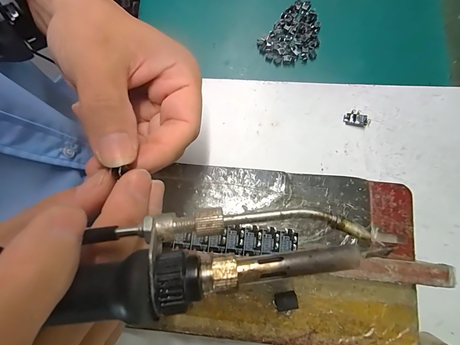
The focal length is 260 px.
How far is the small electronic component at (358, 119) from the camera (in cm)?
23.6
